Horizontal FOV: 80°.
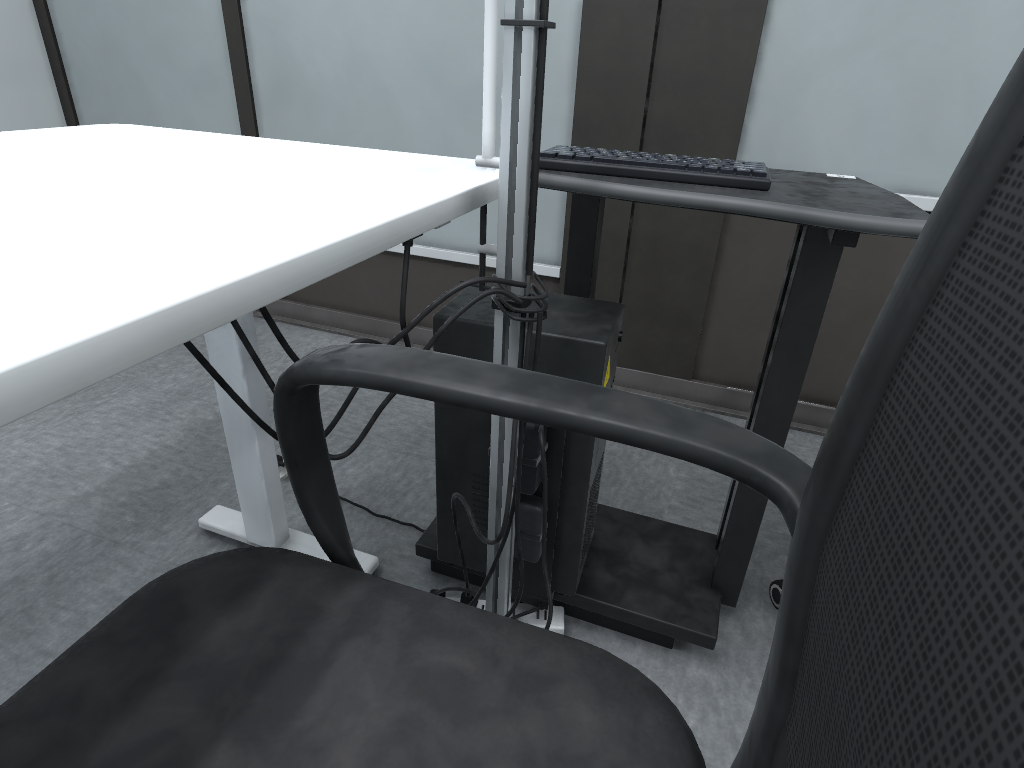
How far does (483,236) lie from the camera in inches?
32.30

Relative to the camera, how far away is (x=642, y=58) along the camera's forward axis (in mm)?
1456

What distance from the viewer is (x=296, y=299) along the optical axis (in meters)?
2.19

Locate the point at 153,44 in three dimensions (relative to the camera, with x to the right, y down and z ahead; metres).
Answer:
(-1.142, -1.081, 1.947)

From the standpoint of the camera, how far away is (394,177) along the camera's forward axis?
0.69 metres

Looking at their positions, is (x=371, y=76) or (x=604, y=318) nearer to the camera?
(x=604, y=318)

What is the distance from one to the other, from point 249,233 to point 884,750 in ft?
1.54

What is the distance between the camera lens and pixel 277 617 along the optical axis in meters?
0.47

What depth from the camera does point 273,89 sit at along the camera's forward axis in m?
1.86

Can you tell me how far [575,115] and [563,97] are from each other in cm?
6.1

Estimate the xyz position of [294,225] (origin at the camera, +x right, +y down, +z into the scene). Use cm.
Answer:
(-17.2, -12.5, 48.4)

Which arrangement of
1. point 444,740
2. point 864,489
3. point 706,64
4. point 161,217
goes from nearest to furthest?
point 864,489, point 444,740, point 161,217, point 706,64

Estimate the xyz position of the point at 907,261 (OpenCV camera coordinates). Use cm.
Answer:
(17.4, -5.4, 26.9)

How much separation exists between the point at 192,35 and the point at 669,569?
2050 millimetres

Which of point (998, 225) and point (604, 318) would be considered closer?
point (998, 225)

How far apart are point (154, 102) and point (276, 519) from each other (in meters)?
1.68

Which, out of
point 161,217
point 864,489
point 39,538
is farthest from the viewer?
point 39,538

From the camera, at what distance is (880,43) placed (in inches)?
51.36

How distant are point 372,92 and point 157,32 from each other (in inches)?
30.78

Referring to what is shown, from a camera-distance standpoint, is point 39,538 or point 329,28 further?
point 329,28

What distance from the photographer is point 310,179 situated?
65.8cm

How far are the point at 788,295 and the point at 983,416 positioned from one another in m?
0.67

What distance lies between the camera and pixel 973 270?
0.23 m
